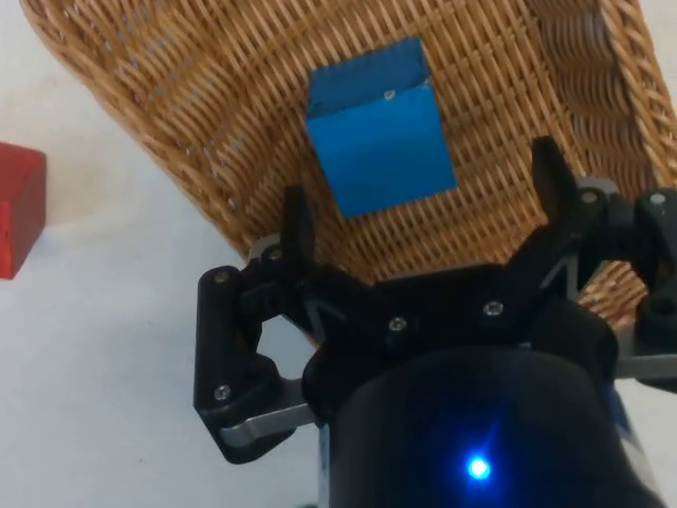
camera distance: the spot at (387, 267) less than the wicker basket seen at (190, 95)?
no

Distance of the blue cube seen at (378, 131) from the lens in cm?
24.8 centimetres

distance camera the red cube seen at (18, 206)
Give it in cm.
30.5 centimetres

